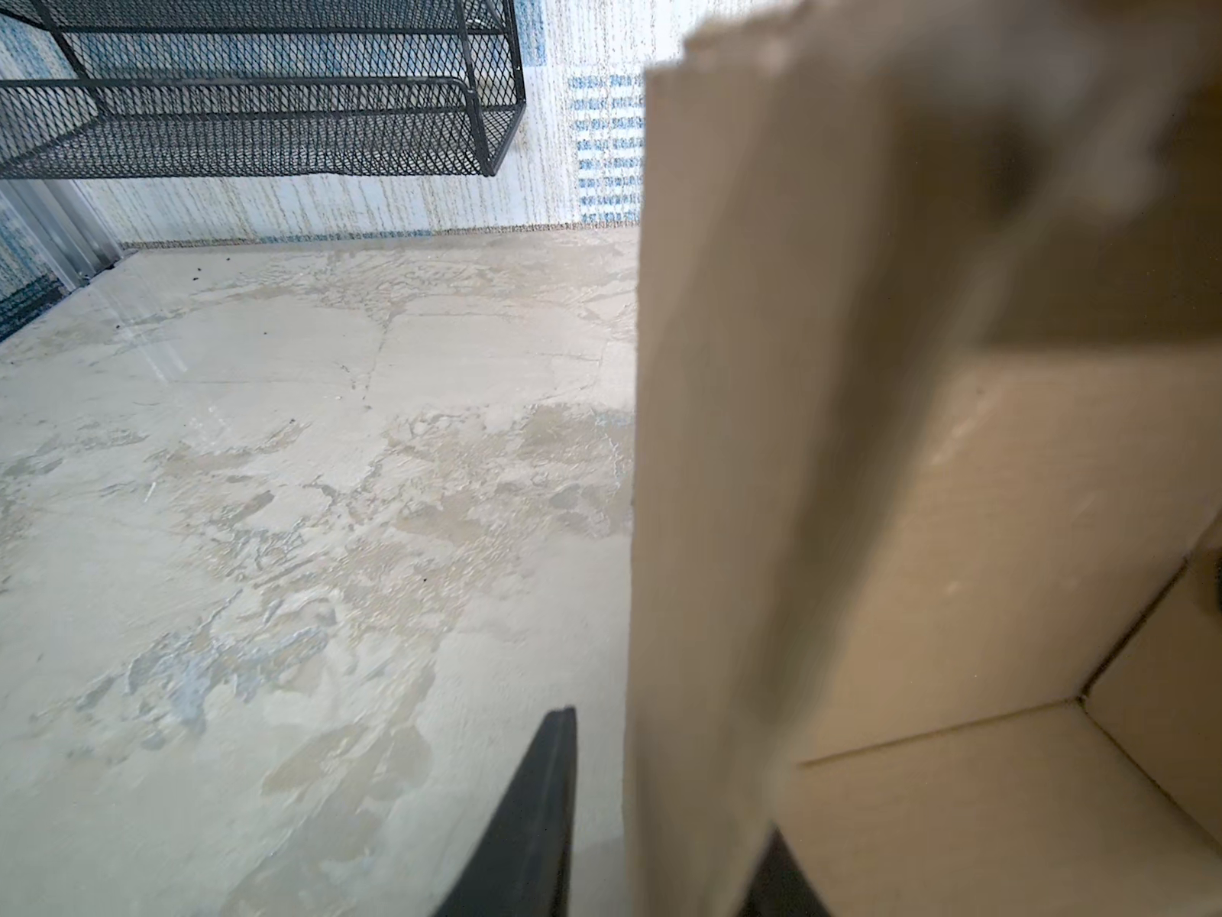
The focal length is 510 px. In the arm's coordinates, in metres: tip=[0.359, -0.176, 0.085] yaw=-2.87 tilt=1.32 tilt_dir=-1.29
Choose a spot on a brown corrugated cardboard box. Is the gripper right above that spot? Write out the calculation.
Brown corrugated cardboard box: pixel (1124, 772)
Going straight down, the gripper lands at: (628, 851)
Gap right in the picture ≈ 0.132 m
Gap up in the picture ≈ 0.011 m
Picture right, in the arm's axes = (cos(yaw), sin(yaw)) = (cos(-2.87), sin(-2.87)) = (-0.963, -0.268)
Picture up, in the arm's axes = (-sin(yaw), cos(yaw)) = (0.268, -0.963)
Move = gap right × picture right + gap up × picture up = 0.132 × (-0.963, -0.268) + 0.011 × (0.268, -0.963) = (-0.124, -0.046) m
New position = tip + move = (0.359, -0.176) + (-0.124, -0.046) = (0.235, -0.222) m
Distance to move = √((-0.124)² + (-0.046)²) = 0.132 m
Lined up (within 0.02 m)? 0.132 ≥ 0.02, so no
